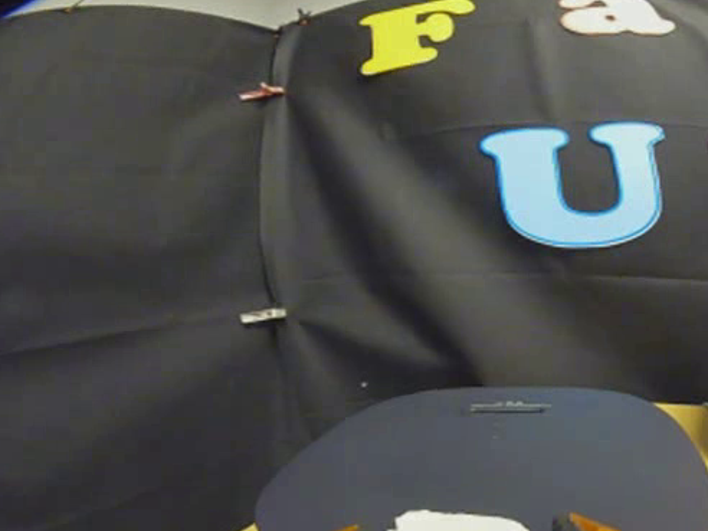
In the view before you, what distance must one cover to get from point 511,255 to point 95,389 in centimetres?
84.5

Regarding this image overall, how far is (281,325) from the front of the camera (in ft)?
3.614

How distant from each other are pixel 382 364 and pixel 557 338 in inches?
15.71

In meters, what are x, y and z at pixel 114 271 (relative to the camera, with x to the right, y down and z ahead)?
(-0.476, -0.015, 0.826)

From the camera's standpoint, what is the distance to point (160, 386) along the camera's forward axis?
871mm

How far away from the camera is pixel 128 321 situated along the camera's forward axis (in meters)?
0.840

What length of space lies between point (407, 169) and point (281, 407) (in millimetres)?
699

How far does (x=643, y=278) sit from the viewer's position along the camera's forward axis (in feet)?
2.213

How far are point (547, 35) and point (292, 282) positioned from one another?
82.9 cm

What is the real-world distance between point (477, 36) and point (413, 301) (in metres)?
0.652

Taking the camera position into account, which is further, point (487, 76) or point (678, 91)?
point (487, 76)

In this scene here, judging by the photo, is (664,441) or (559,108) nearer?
(664,441)

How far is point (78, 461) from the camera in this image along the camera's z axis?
0.702 m

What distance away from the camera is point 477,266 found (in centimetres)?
85.1

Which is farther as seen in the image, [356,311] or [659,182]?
[356,311]

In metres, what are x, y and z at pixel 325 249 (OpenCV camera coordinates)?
(-0.066, -0.043, 1.062)

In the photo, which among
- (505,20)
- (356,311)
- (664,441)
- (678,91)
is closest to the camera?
(664,441)

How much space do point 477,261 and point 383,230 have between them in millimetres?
204

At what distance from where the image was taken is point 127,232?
85.0 cm

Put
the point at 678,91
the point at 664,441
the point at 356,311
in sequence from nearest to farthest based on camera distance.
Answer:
the point at 664,441 < the point at 678,91 < the point at 356,311

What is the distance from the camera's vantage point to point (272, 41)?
1124 millimetres

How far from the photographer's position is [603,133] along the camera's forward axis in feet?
2.298

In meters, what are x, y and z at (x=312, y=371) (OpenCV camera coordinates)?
(-0.105, 0.288, 1.087)
